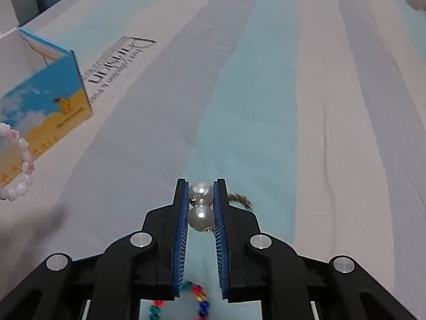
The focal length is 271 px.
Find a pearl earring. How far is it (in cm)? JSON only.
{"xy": [202, 215], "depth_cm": 11.6}
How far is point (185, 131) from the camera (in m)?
0.400
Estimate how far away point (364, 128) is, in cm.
41.2
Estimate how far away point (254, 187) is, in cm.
33.0
